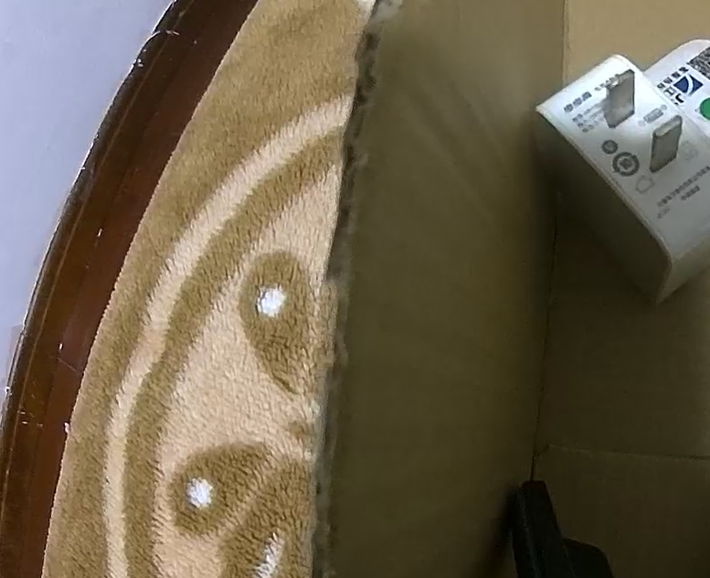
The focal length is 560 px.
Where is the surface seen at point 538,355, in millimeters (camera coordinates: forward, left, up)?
(127, -43, -15)

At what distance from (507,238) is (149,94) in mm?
988

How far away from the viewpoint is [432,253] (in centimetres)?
7.0

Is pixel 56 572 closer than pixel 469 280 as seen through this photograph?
No

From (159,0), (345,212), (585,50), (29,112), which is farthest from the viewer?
(159,0)

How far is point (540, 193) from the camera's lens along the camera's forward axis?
12.5 cm

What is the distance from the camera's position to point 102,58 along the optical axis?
0.84 metres

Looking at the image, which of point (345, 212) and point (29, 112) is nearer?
point (345, 212)

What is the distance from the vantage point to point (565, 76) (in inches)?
5.94

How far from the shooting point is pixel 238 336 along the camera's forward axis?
0.20m

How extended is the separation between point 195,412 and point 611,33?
0.635 feet

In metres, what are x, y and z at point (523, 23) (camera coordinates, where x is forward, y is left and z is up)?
(0.106, -0.033, 0.057)

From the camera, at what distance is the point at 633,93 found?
0.332ft

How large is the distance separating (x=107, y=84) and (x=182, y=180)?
78.5 centimetres

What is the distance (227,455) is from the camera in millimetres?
192

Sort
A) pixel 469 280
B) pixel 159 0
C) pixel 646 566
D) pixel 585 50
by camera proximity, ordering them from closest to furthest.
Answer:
pixel 469 280 < pixel 646 566 < pixel 585 50 < pixel 159 0

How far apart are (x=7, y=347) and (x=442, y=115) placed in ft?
3.30

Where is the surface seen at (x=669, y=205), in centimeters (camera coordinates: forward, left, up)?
(9.4, -5.8, 1.7)

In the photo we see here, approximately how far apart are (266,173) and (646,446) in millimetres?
168

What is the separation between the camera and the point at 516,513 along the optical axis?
0.343 feet

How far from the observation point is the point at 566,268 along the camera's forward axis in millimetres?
139

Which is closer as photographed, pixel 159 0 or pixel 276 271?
pixel 276 271

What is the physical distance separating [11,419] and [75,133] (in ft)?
1.63
